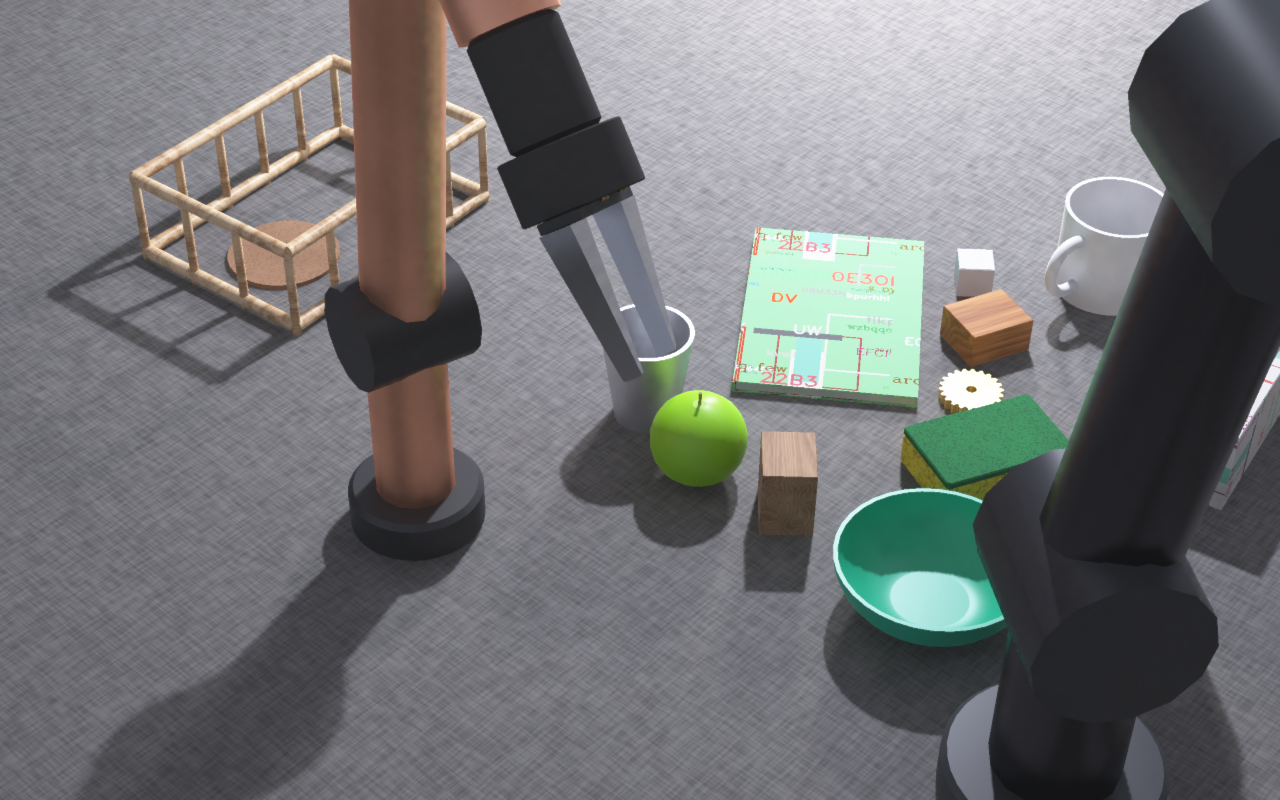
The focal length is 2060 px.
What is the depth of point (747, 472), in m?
1.53
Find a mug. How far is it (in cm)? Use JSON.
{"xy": [1097, 255], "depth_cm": 165.4}
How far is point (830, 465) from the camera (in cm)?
154.0
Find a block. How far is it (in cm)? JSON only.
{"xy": [787, 483], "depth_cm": 144.9}
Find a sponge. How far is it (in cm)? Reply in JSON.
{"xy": [978, 445], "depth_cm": 151.0}
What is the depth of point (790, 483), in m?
1.45
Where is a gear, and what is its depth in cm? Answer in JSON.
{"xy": [968, 390], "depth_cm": 160.3}
